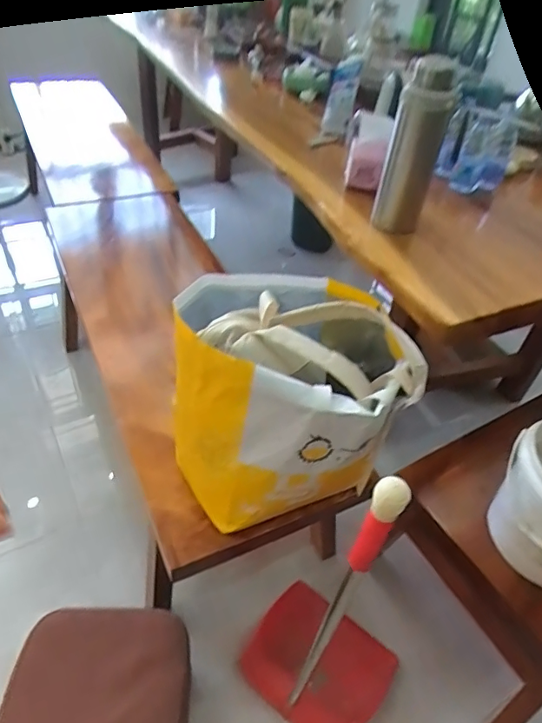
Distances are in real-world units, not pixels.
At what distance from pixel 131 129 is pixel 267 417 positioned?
2.311 meters

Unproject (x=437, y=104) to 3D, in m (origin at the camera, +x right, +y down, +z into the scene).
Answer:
(0.265, -0.409, 0.799)

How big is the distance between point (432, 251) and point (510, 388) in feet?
2.935

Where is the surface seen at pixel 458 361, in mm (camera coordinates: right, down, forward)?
(552, 1, 1477)

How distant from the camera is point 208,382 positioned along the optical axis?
0.693 metres

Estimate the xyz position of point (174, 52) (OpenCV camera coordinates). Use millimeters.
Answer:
(-388, -1237, 2007)

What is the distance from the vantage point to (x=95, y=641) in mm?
842

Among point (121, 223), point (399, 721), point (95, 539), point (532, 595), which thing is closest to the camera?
point (532, 595)

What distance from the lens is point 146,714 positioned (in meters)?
0.769

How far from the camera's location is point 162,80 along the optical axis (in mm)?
2320

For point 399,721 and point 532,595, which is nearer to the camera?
point 532,595

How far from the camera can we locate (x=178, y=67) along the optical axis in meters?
2.191

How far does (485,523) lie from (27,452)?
1.552 metres

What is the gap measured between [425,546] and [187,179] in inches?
88.87

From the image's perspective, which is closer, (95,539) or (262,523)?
(262,523)

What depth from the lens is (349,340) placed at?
2.843 ft

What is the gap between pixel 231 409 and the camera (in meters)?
0.686

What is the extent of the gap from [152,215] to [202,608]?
130.9cm

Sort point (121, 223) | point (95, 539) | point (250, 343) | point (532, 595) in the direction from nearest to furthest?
point (250, 343), point (532, 595), point (95, 539), point (121, 223)

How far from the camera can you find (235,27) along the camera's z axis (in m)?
1.695

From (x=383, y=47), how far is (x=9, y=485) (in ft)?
6.171

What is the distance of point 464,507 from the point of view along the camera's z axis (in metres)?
0.889

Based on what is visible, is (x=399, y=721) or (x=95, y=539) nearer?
(x=399, y=721)
